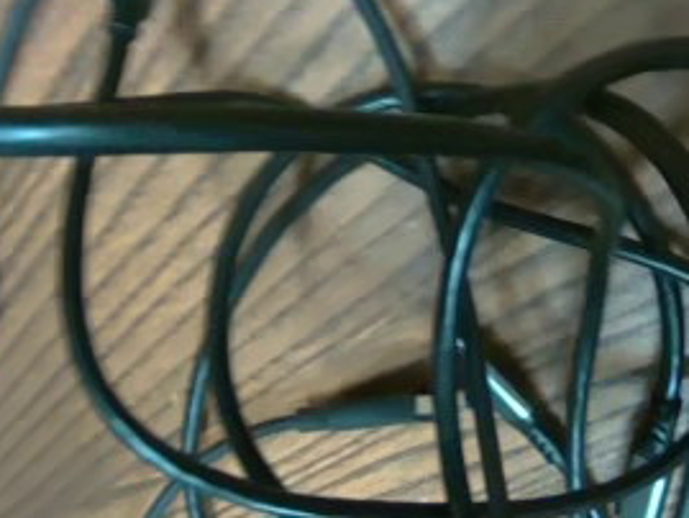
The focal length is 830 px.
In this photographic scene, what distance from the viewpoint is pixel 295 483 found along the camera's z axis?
23.7 cm

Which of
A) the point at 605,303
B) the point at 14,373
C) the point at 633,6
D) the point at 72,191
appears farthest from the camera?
the point at 14,373

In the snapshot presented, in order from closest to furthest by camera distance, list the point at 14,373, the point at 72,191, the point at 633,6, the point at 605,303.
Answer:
the point at 633,6
the point at 605,303
the point at 72,191
the point at 14,373

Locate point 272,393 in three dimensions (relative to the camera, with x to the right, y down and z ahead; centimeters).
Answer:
(-1.9, 3.7, 22.6)

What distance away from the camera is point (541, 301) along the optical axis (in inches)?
7.36

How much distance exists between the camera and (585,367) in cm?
18.3

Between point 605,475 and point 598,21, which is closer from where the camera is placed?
point 598,21

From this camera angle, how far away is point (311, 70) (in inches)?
7.31

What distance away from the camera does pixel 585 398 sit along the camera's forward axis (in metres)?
0.19

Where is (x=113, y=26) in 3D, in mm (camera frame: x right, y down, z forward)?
(-50, -51, 190)

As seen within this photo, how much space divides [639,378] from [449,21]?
0.294 feet

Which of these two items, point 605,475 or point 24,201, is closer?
point 605,475

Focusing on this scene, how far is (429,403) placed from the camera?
20.6cm

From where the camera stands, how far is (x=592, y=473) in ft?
0.66

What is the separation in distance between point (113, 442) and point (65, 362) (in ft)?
0.09

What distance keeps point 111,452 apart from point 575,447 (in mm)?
144

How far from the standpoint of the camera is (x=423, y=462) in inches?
8.55

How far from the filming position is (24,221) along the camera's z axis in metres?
0.23

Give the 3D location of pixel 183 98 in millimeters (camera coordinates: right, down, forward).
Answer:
(-37, -37, 200)

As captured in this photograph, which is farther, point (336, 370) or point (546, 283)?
point (336, 370)

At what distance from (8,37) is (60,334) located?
0.08m
